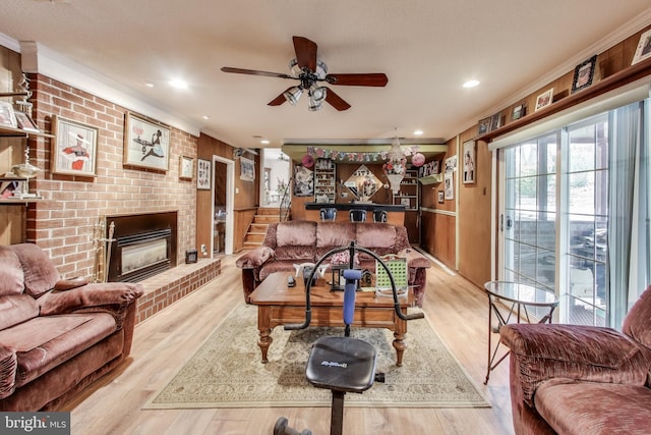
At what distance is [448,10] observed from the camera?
1752 mm

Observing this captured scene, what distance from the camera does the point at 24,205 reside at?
2.26 meters

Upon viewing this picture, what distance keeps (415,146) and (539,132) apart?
9.47ft

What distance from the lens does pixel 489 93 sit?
311 cm

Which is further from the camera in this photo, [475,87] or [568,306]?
[475,87]

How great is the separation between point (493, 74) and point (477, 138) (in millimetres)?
1165

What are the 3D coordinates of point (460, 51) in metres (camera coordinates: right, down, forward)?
(1.10, -1.35, 2.24)

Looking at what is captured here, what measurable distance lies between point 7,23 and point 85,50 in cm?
43

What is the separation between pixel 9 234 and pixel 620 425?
3.75 metres

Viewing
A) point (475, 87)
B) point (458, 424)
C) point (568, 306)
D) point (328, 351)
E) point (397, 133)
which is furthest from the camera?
point (397, 133)

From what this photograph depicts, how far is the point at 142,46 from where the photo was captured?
2234 mm

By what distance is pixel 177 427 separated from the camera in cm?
149

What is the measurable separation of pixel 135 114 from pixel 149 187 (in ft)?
2.89

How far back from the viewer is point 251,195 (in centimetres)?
752

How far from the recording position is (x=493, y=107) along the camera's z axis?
11.5 ft

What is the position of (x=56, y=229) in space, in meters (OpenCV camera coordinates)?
(-2.34, 0.11, 2.40)

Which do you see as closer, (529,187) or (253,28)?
(253,28)

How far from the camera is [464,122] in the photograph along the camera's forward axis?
429 cm

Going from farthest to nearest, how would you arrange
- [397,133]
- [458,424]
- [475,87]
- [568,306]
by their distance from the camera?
[397,133], [475,87], [568,306], [458,424]

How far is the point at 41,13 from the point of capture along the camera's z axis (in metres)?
1.84

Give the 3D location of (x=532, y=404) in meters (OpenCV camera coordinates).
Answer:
(0.90, 0.82, 1.20)

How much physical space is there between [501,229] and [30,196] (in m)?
4.69
